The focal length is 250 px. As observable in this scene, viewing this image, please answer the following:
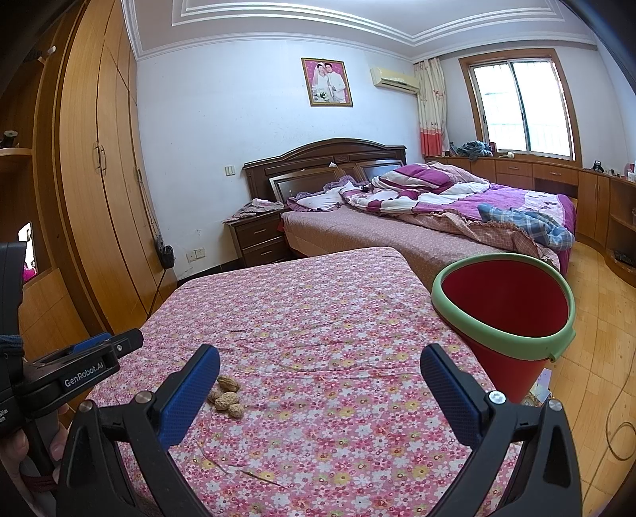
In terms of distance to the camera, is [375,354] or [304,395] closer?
[304,395]

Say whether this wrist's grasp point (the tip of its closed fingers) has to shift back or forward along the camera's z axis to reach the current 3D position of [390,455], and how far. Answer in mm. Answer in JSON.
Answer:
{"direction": "forward", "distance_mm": 21}

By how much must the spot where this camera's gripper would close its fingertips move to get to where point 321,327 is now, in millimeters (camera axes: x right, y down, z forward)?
(3, 35, 205)

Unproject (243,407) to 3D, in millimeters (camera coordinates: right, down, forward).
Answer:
(-80, 139, 225)

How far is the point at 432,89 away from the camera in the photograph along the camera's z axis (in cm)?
251.4

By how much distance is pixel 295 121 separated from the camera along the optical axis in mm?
2139

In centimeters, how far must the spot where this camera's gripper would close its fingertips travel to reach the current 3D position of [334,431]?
11.6

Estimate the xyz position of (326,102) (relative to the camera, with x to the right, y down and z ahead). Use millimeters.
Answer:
(88, -1927, 2216)

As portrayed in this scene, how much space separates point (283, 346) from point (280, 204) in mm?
1943

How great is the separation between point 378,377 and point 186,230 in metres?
2.203

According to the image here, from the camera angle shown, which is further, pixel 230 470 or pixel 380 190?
pixel 380 190

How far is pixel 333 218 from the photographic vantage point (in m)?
1.528

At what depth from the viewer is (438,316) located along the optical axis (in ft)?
0.964

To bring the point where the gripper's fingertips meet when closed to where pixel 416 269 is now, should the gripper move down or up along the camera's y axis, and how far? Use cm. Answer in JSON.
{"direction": "up", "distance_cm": 6.2}

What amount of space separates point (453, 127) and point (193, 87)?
3.446 m

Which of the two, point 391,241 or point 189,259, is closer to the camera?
point 391,241

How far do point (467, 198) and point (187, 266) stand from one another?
92.40 inches

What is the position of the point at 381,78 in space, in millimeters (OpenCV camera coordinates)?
(792, -2517, 2266)

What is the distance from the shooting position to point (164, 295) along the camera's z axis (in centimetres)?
136.5

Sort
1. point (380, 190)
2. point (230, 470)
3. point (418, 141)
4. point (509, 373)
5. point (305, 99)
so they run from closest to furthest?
1. point (230, 470)
2. point (509, 373)
3. point (380, 190)
4. point (305, 99)
5. point (418, 141)

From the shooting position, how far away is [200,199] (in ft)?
6.403

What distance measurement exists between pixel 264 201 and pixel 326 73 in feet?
5.796

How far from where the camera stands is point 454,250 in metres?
0.750

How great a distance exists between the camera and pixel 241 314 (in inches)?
16.15

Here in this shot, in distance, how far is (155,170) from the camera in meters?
1.654

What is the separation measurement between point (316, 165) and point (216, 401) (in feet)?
8.164

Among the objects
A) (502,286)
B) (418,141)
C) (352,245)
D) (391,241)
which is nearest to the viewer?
(502,286)
